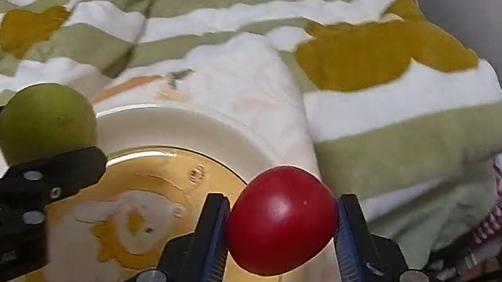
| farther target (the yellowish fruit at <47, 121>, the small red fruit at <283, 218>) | The yellowish fruit. |
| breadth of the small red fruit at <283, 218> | 0.034 m. |
